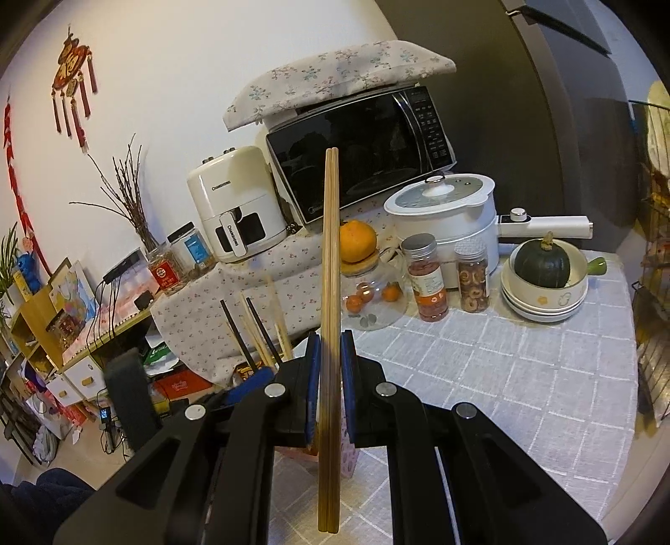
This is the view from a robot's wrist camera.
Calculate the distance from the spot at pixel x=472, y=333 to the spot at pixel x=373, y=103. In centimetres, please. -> Around 55.6 centimetres
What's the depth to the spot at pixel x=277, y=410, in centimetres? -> Around 7.0 centimetres
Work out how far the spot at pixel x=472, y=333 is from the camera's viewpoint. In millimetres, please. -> Around 370 millimetres
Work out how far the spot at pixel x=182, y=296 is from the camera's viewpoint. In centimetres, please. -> Around 68.3 centimetres
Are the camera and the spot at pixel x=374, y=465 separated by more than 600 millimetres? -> No
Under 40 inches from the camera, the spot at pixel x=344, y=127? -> Yes
